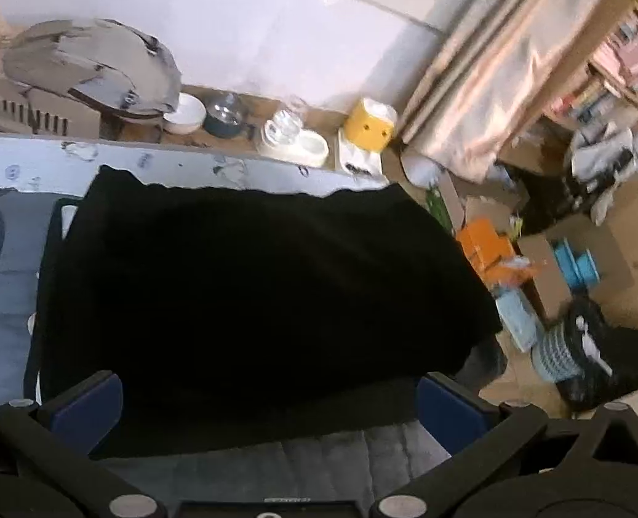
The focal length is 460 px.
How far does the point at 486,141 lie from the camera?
138.2 cm

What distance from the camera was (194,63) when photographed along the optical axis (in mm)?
1232

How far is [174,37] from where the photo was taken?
44.56 inches

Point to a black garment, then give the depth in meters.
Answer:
(257, 288), 0.434 meters

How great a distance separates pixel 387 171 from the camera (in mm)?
1516

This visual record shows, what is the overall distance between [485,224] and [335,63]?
668 millimetres

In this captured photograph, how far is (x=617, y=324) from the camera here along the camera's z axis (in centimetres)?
127.0

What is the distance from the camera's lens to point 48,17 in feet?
3.081

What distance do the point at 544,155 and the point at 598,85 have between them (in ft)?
1.251

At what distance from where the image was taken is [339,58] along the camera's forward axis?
1.327 metres

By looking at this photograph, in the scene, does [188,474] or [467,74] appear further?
[467,74]

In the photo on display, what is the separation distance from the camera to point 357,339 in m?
0.434

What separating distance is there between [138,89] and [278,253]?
741 millimetres

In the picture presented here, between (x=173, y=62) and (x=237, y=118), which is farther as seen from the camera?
(x=237, y=118)

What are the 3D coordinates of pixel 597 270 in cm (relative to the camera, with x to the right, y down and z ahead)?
(94.0, 4.0, 134.1)

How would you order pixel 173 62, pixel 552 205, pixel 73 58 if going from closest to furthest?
pixel 73 58 < pixel 173 62 < pixel 552 205

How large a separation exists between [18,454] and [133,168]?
0.672 m

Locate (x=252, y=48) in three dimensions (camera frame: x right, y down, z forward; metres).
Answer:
(-0.183, -0.614, 1.237)
